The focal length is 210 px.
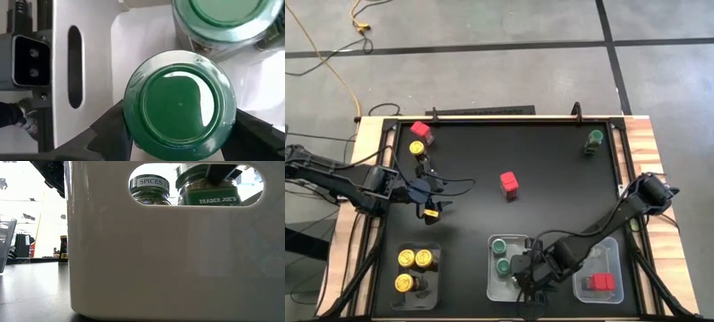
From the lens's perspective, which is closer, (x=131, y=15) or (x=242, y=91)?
(x=242, y=91)

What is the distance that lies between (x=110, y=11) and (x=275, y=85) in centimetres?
15.9

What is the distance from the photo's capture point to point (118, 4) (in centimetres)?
19.1

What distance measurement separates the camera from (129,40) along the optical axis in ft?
0.676

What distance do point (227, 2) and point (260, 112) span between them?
12.9cm

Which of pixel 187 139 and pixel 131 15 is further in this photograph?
pixel 131 15

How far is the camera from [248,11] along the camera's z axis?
83mm

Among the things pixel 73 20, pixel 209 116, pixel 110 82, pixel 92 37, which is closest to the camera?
pixel 209 116

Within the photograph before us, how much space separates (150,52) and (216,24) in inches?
4.69

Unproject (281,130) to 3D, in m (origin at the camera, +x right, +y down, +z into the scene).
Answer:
(0.117, 0.042, 0.173)

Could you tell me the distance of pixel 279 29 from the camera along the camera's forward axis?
12.8cm

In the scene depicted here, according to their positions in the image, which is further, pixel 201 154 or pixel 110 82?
pixel 110 82

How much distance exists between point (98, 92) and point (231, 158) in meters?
0.117

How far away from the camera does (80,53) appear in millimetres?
158

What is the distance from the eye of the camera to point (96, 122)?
80 millimetres

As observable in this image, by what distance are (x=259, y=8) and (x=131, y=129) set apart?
0.232 feet

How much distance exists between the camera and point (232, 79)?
0.183 m

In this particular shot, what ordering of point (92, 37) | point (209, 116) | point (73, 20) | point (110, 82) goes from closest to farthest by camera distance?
1. point (209, 116)
2. point (73, 20)
3. point (92, 37)
4. point (110, 82)

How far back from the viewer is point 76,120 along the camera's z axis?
5.65 inches

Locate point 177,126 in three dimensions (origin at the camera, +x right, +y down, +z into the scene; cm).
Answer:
(1.3, 1.8, 8.1)

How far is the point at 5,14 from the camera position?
4.015ft

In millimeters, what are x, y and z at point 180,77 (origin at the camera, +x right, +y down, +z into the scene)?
(15, -1, 82)

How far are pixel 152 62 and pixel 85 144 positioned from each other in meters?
0.040
